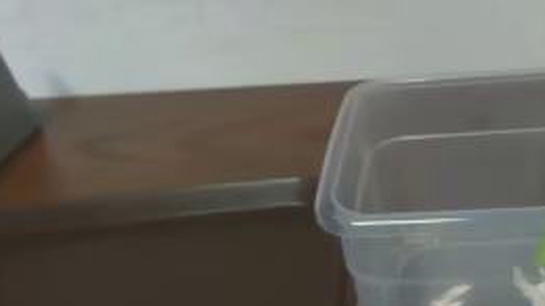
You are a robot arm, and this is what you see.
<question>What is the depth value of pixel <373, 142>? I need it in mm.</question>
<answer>Maybe 349 millimetres.</answer>
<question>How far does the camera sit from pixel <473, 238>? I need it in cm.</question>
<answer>Roughly 24.0 centimetres.</answer>
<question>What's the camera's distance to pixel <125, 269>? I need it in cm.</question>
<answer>Looks like 42.8 centimetres.</answer>
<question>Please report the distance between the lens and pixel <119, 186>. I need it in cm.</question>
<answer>That's 53.3 centimetres.</answer>
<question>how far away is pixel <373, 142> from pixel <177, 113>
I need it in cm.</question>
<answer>Around 31.7 centimetres.</answer>
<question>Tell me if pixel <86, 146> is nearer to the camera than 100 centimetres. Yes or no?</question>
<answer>Yes</answer>
